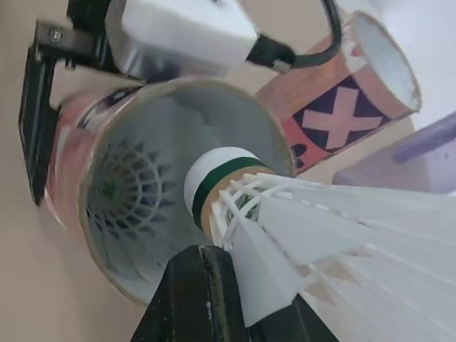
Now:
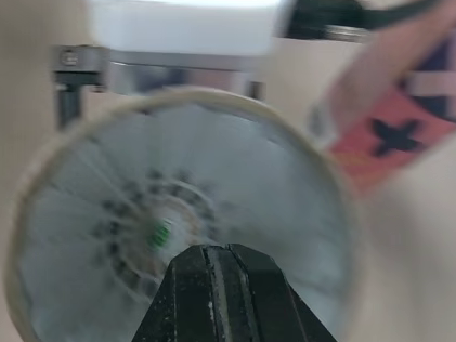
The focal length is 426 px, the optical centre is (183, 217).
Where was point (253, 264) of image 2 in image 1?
on the gripper
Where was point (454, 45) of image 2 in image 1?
[334, 97]
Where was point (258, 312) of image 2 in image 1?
on the gripper
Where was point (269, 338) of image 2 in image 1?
on the gripper
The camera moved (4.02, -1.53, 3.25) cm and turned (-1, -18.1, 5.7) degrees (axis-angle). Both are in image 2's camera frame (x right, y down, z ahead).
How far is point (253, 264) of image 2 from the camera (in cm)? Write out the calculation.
In image 1: it moves with the camera, so can't triangulate
Depth ≈ 7.7 cm
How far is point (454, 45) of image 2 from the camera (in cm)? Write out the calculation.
In image 1: (334, 97)
Lens distortion: small
Corrected for the turn = (334, 97) rotated by (1, 18.1, -5.7) degrees = (496, 41)
Disparity in x = 496 − 454 = 42 px
Pixels from centre = 496 − 183 = 313 px
Depth = (focal length × move right − pixels from centre × move ahead) ÷ disparity = (426 × 4.02 − 313 × 3.25) ÷ 42 = (1712.52 − 1017.25) ÷ 42 = 695.27 ÷ 42 = 16.6 cm
